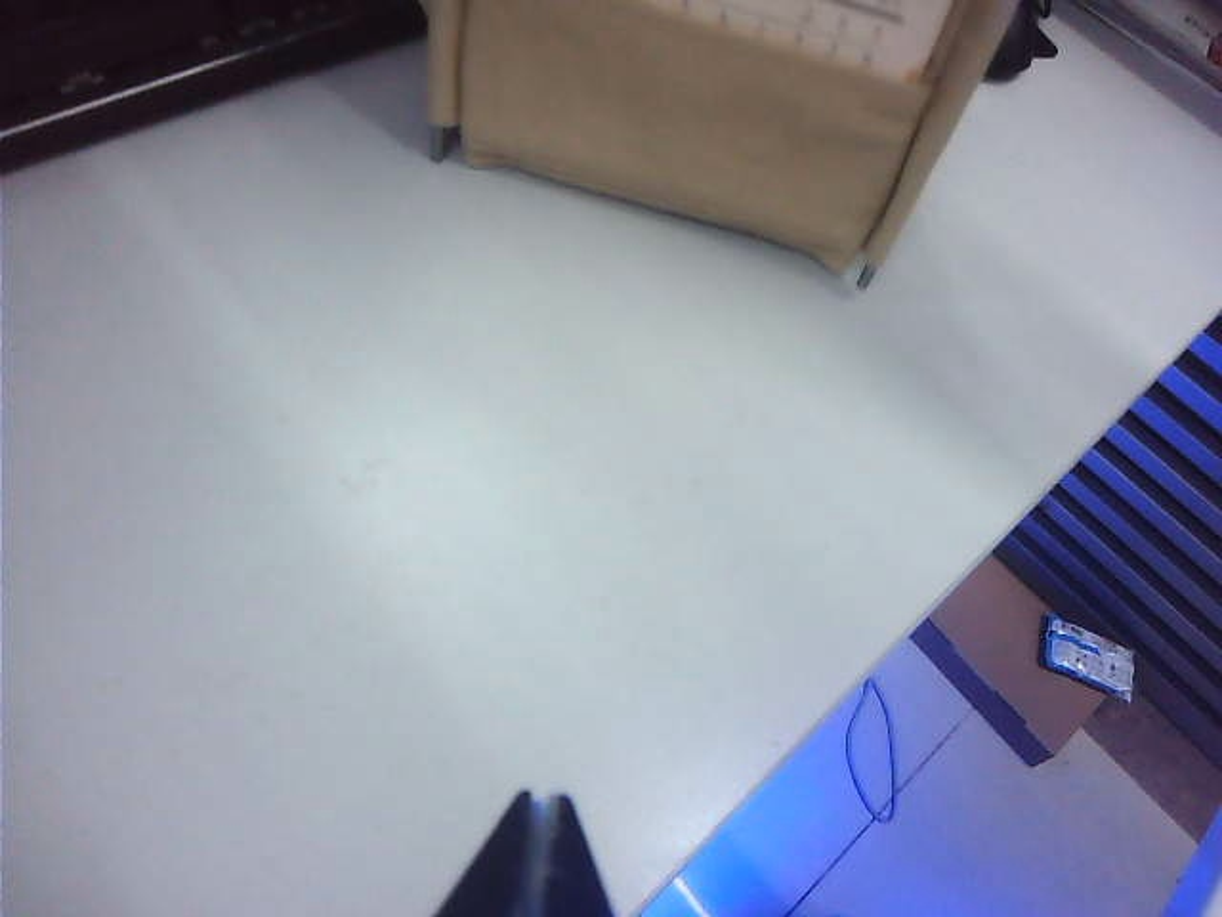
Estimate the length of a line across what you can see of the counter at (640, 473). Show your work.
Actual size ≈ 36.6 cm
Endpoints: (13, 485), (1070, 465)
Apparent size = √((1070 − 13)² + (485 − 465)²) = 1057 px
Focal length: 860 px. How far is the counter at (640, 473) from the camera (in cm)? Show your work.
Distance = focal length × actual size ÷ apparent size = 860 × 36.6 ÷ 1057 = 29.8 cm
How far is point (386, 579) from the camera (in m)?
0.26
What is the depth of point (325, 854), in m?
0.22
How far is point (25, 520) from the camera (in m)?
0.25
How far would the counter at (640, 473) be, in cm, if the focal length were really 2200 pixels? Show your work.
Distance = focal length × actual size ÷ apparent size = 2200 × 36.6 ÷ 1057 = 76.2 cm
